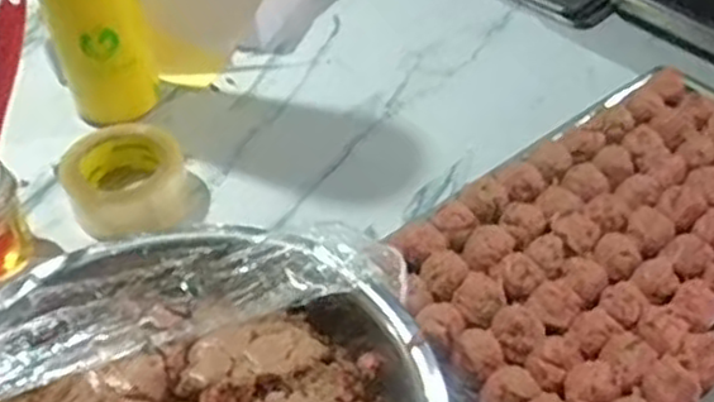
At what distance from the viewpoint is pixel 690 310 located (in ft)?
2.160

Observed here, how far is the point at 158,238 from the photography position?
2.110 ft

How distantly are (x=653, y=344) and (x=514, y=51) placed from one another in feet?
1.398

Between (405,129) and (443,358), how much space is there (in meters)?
0.297

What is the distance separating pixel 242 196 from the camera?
81.2 cm

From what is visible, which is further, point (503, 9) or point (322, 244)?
point (503, 9)

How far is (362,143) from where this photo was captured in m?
0.863

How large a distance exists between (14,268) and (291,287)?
0.305 metres

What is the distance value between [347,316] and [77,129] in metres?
0.400

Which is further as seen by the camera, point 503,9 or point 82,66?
point 503,9

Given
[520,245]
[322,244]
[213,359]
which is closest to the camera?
[213,359]

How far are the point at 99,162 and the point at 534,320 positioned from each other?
441 mm

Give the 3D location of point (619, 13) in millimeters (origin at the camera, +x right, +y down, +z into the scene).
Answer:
(300, -215, 969)

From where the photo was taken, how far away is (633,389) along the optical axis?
61.6cm

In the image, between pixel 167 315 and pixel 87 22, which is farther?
pixel 87 22

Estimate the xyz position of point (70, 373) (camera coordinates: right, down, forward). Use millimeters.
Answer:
(-186, 112, 564)

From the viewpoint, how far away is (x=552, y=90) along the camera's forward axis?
3.035ft

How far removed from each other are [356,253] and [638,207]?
28.4 centimetres

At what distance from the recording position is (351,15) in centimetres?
101.5

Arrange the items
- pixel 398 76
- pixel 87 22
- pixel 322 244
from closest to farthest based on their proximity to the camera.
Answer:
pixel 322 244
pixel 87 22
pixel 398 76

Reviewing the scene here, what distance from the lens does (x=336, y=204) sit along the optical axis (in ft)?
2.660

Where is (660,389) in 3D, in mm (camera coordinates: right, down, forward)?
(218, 136, 614)

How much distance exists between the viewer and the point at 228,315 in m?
0.589
